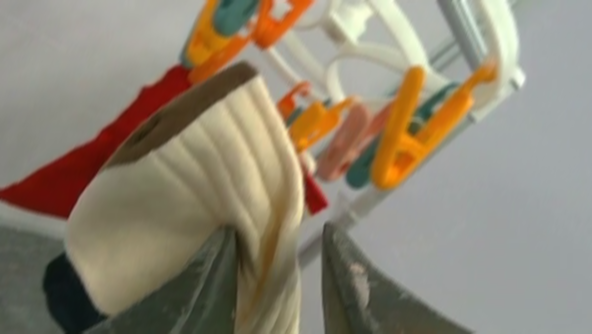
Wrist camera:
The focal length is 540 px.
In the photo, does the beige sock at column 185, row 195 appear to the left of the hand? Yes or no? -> yes
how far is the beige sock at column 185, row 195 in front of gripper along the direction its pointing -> 1.0cm
